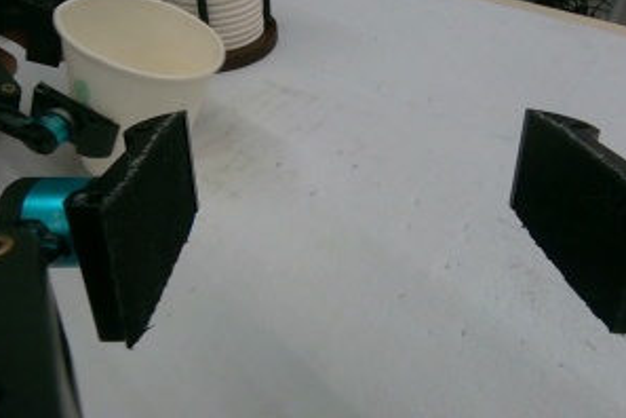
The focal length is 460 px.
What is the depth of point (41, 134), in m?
0.204
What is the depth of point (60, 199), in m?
0.080
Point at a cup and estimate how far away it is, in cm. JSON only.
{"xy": [142, 51], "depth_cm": 25.6}
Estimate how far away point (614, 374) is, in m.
0.174
